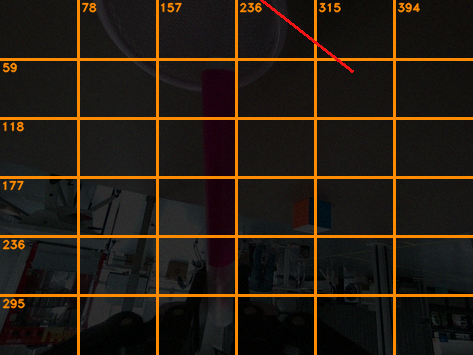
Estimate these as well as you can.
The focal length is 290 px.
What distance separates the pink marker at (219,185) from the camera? 12.1 cm
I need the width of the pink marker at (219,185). 1.3 cm
